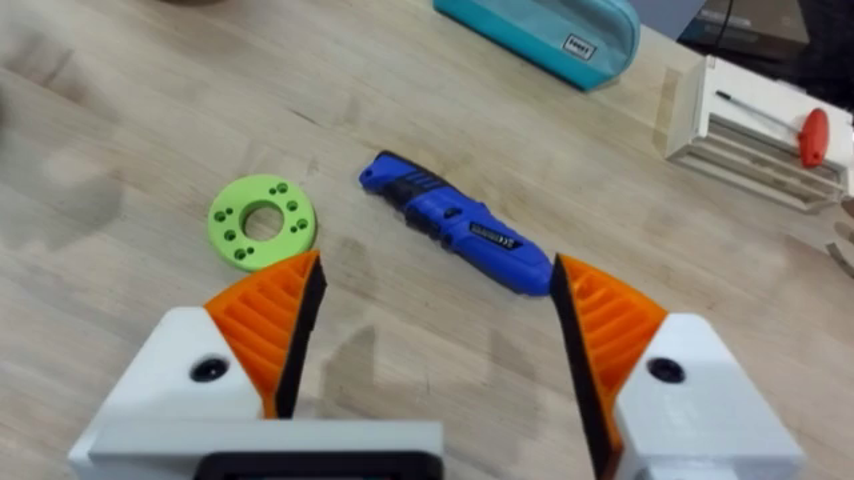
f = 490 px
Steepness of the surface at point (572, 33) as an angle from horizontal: 70 deg
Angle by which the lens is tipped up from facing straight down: 17 deg
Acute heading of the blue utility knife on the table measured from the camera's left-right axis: 35 deg
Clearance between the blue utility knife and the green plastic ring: 4.8 cm
